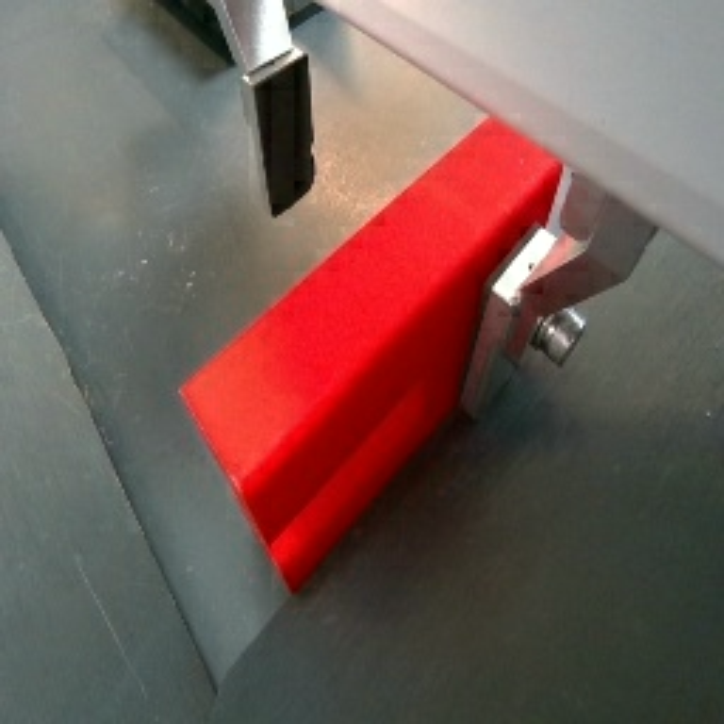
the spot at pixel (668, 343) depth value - 10 cm.
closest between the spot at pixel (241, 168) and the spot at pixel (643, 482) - The spot at pixel (643, 482).
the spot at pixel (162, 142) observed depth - 23 cm.
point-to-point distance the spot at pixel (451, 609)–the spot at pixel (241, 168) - 19 cm.
